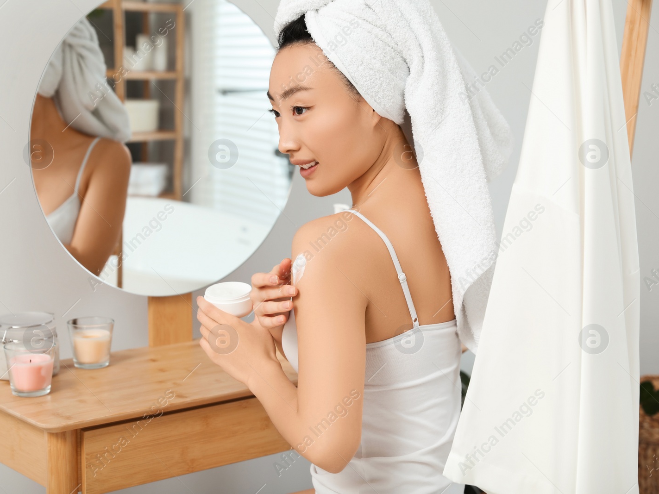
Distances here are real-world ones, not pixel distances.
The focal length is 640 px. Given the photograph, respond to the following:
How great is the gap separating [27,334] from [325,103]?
0.75 metres

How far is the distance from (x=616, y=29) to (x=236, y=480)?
1881 millimetres

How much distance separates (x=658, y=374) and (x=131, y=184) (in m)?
1.89

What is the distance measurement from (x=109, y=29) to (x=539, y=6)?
1362mm

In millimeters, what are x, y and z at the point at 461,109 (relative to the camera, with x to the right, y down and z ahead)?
(185, -193, 901)

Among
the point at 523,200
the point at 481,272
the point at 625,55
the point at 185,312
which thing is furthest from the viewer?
the point at 185,312

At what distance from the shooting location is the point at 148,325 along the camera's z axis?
154cm

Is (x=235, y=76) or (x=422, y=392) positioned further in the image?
(x=235, y=76)

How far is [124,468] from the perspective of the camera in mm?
1129

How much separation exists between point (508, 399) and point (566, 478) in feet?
0.36

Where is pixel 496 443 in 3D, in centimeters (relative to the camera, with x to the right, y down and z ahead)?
(20, 23, 76)

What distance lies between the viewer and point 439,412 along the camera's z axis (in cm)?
96

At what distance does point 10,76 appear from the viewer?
1.36 meters

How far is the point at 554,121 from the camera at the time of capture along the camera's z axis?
71 cm

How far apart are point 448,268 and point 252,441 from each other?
0.59 metres

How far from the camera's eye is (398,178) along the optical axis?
0.94 m

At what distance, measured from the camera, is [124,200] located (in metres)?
1.44

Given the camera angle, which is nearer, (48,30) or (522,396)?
(522,396)

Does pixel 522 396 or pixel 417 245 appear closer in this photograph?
pixel 522 396

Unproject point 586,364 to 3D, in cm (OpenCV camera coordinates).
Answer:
(29, 13, 72)

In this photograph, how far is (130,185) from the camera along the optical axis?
4.74 feet

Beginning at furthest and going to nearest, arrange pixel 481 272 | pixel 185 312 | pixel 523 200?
pixel 185 312
pixel 481 272
pixel 523 200

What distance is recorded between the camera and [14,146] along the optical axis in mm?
1382
